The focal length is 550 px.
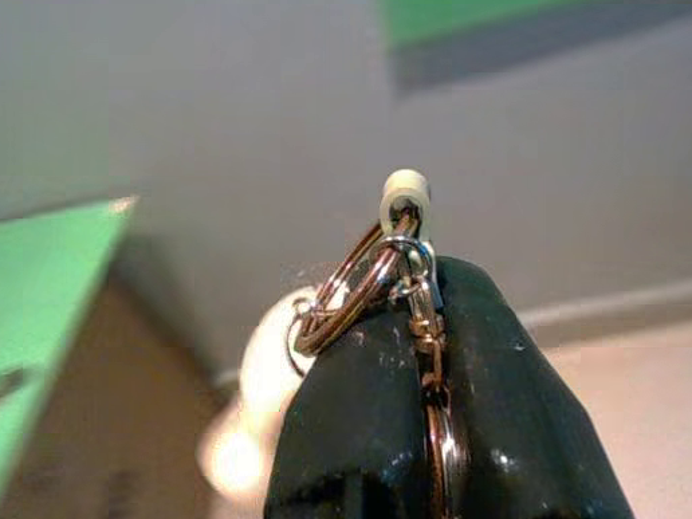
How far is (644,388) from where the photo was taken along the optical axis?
80.9cm

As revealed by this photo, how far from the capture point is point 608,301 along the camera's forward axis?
0.843m

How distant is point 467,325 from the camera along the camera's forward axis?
0.070 m

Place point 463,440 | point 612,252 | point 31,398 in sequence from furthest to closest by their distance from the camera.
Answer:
point 612,252, point 31,398, point 463,440

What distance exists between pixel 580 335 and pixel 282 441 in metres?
0.912

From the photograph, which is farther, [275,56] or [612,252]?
[612,252]

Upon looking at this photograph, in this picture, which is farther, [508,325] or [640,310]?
[640,310]

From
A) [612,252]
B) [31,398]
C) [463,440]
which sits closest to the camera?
[463,440]

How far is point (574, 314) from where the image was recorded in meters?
0.853

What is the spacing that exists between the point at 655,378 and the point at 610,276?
6.57 inches

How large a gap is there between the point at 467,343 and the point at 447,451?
1.3 cm

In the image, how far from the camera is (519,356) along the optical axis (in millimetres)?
65

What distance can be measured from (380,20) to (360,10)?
0.022 metres

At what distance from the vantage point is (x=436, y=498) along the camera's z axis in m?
0.062

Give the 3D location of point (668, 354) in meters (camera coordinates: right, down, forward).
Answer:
(0.502, 0.148, 0.830)

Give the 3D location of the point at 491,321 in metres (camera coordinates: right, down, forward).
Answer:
(0.019, 0.008, 0.070)

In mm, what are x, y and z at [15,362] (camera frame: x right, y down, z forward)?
(-309, 97, 530)

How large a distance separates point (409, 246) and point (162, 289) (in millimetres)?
776

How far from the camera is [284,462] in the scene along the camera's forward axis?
61 millimetres

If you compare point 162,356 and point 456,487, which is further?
point 162,356

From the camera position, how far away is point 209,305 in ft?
2.717

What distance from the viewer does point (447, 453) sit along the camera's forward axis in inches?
2.44

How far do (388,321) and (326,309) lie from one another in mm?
10
